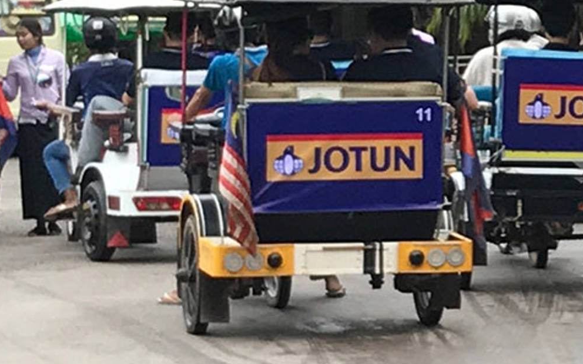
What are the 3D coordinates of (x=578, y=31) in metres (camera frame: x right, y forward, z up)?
(2.20, 16.93, 1.15)

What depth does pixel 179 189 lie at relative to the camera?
17.2 meters

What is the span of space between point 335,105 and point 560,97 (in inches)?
120

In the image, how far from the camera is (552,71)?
1508 centimetres

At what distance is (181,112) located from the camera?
674 inches

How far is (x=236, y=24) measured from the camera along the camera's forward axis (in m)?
13.2

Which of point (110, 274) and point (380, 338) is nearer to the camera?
point (380, 338)

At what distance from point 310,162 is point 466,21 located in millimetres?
13309

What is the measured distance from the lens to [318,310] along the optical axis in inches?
552

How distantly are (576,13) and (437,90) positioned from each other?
4587 millimetres

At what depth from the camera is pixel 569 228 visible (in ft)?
52.2

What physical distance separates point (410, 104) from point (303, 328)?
1514mm

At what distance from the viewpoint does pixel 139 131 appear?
17.3 m

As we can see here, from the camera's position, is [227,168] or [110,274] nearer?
[227,168]

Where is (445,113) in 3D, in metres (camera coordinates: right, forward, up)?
(0.90, 12.84, 0.40)

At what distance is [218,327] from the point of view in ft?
43.3

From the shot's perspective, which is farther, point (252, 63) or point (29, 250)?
point (29, 250)

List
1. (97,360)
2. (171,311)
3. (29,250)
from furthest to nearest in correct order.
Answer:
(29,250), (171,311), (97,360)

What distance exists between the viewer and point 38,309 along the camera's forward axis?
14314mm

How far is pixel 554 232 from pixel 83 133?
14.3 ft

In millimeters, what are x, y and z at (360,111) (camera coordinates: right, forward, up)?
(393, 12568, 403)

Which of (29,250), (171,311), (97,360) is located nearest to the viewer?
(97,360)

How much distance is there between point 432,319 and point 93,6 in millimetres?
7056
